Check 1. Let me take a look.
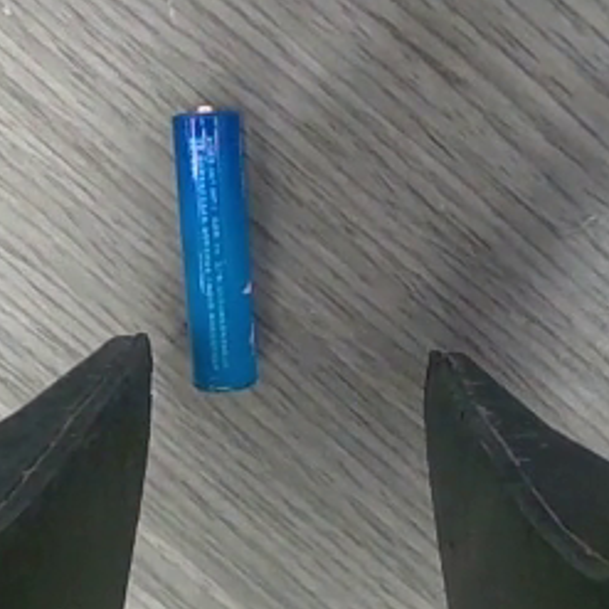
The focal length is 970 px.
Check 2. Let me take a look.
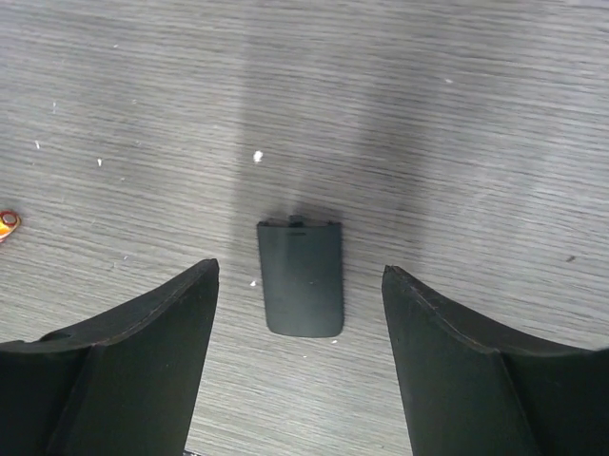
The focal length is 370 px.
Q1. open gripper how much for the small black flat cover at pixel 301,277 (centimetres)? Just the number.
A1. 3.9

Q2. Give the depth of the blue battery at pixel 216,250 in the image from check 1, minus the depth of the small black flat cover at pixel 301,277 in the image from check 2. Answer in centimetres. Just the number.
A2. -2.7

